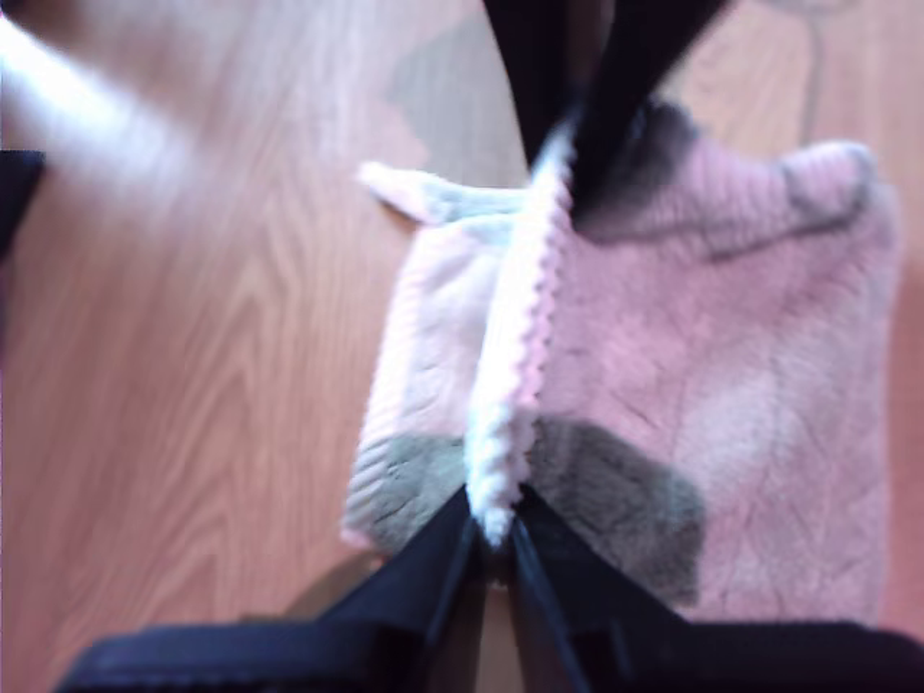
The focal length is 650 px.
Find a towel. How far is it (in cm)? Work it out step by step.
Position in the image: (724, 318)
Edges: (381, 348), (885, 370)
Span in pixels = sqrt((885 - 381)^2 + (370 - 348)^2) = 504 px
True span ≈ 15.7 cm
Depth = focal length * true span / span in pixels = 650 * 15.7 / 504 = 20.2 cm
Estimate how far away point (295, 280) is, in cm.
27.4
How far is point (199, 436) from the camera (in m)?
0.26
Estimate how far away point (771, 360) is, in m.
0.19
